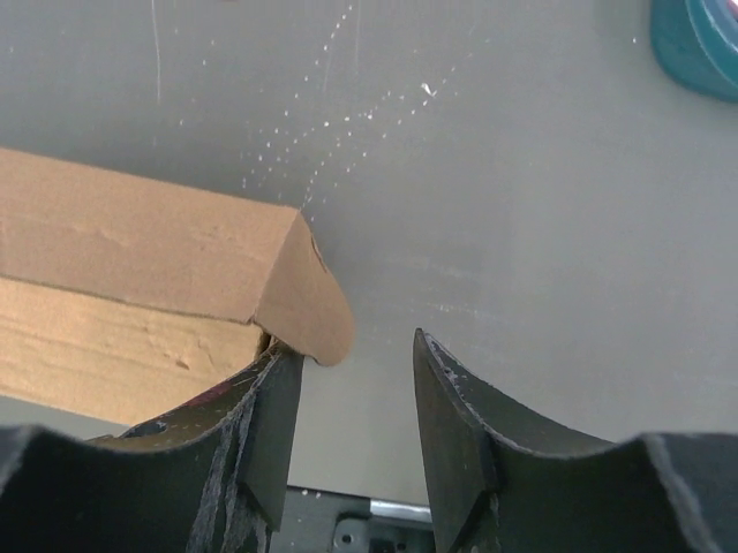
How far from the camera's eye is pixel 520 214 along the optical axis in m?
0.345

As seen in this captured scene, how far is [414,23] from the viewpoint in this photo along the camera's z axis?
343 mm

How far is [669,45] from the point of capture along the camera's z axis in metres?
0.349

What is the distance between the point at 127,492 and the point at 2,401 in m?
0.373

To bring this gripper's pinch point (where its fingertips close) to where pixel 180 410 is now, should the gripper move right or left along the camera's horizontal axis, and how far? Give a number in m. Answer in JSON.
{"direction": "left", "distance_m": 0.032}

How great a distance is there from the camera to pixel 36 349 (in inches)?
5.81

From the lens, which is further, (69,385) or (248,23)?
(248,23)

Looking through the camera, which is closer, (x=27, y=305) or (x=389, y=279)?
(x=27, y=305)

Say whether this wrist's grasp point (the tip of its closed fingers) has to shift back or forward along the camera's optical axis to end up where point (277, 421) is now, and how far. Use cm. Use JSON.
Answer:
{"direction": "back", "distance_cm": 4.3}

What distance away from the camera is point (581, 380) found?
344 mm

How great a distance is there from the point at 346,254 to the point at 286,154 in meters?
0.086

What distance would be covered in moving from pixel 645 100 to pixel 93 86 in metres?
0.421

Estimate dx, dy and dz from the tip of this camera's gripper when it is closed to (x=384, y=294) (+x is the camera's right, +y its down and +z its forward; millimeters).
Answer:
(15, -10, 189)

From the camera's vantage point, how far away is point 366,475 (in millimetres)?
334

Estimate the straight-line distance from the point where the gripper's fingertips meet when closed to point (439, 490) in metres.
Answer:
0.058

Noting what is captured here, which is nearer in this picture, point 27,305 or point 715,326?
point 27,305

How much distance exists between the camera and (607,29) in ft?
1.153

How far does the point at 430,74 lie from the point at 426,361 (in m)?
0.287

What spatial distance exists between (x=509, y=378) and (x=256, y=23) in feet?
1.078

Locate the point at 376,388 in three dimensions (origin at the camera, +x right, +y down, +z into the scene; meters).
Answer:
(0.006, 0.081, 0.336)

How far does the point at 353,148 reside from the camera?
13.34 inches

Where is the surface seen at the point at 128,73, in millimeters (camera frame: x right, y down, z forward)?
(-178, -154, 331)

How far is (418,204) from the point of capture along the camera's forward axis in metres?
0.341

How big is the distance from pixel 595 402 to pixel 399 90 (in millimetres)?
282

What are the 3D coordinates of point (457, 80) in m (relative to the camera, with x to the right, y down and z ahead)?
(0.068, -0.153, 0.344)
